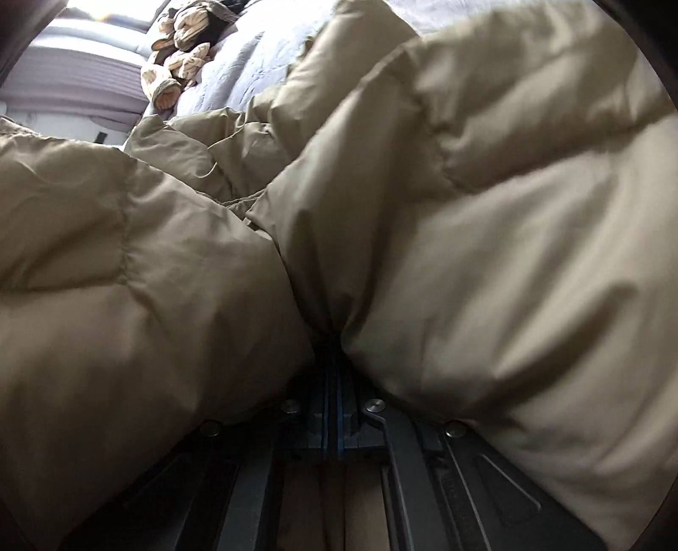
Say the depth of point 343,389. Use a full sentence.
Relative to the camera, point 343,389 sits at a depth of 85 millimetres.
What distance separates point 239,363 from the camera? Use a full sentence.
The distance between the lens and point 239,363 is 70 millimetres.
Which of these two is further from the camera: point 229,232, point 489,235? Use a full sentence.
For point 229,232 versus point 489,235, the deeper object is point 229,232.
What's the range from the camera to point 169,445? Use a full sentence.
The camera is separated from point 169,445 by 52 millimetres.
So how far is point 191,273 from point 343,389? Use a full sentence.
Point 191,273 and point 343,389 are 61 millimetres apart.
